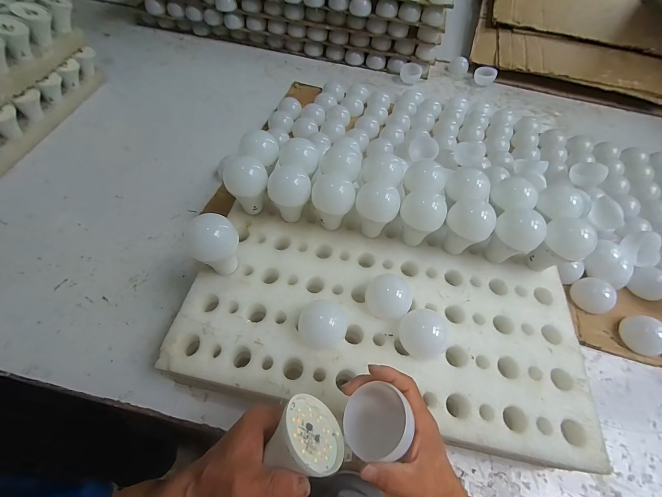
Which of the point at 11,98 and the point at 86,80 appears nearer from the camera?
the point at 11,98

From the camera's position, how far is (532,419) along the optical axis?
0.369 metres

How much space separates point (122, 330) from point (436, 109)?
35.18 inches

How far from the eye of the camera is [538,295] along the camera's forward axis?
1.524 ft

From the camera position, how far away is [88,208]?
1.993 ft

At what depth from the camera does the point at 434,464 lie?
0.879 feet

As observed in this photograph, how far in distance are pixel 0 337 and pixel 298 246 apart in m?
0.469

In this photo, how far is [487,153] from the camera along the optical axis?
2.475 ft

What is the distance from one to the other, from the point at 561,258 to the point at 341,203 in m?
0.334

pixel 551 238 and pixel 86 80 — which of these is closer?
pixel 551 238

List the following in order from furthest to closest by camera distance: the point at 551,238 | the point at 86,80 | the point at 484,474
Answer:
the point at 86,80 > the point at 551,238 > the point at 484,474

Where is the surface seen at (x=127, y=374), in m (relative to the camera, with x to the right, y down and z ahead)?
(-0.298, 0.185, 0.440)

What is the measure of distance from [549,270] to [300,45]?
3.364 feet

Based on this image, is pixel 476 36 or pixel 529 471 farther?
pixel 476 36

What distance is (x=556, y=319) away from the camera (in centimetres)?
44.1

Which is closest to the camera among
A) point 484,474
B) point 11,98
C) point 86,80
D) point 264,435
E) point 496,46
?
point 264,435

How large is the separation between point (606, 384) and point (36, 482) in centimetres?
121.6

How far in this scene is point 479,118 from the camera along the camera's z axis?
2.726 feet

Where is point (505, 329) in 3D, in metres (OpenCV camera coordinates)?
(0.250, 0.115, 0.429)

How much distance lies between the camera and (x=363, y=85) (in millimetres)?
891

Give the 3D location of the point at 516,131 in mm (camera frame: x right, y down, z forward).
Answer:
(502, -317, 810)

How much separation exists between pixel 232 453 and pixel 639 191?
954 millimetres

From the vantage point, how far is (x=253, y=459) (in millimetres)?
260
